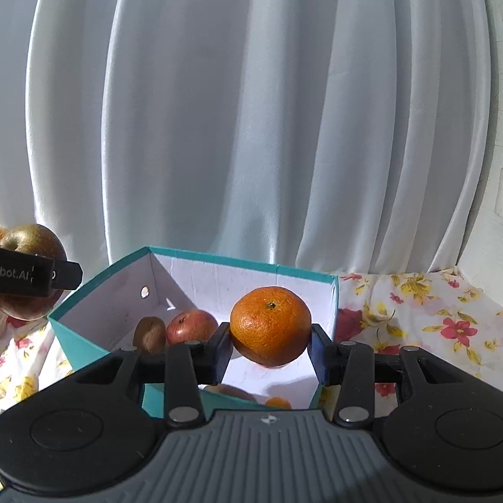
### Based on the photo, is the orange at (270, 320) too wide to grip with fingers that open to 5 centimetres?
no

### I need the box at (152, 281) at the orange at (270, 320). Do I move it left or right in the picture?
right

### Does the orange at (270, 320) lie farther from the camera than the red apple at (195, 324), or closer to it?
closer

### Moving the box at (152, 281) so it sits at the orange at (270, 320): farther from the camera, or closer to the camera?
closer

